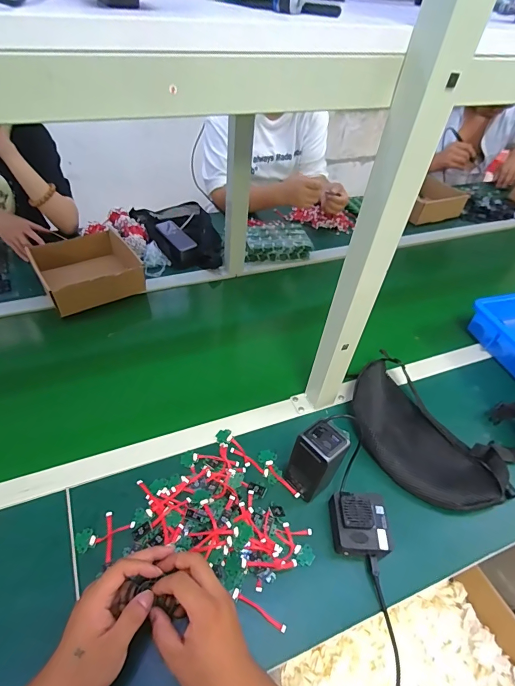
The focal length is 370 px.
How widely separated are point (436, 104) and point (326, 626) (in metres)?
0.565

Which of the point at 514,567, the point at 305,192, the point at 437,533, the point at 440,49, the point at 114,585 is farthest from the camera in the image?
the point at 514,567

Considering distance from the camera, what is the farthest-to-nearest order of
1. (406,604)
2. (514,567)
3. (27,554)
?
(514,567) > (406,604) > (27,554)

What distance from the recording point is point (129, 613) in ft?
1.160

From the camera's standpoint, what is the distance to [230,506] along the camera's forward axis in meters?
0.505

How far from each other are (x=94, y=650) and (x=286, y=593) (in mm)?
226

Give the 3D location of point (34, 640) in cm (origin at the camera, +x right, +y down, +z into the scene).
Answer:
(-26.2, 34.9, 39.2)

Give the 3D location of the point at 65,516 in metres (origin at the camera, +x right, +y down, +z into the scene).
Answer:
(-0.270, 0.245, 0.485)

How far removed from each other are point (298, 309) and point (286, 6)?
85.8cm

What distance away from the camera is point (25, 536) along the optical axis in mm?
464

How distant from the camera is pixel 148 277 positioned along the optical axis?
35.42 inches

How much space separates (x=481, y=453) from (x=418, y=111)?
0.507 metres

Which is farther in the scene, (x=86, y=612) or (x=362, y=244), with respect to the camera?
(x=362, y=244)

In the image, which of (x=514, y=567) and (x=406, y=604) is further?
(x=514, y=567)

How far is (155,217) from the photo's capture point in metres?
1.046

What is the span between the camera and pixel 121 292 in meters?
0.830

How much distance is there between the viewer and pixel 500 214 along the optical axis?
4.236 ft

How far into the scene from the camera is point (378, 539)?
47.3 centimetres

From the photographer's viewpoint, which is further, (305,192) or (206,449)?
(305,192)

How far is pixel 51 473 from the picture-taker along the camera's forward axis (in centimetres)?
52.1

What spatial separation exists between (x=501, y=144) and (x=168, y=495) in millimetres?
1883

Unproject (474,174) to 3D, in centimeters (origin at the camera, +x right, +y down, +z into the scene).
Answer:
(93.7, -72.1, 170.4)

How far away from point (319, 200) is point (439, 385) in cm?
63.6
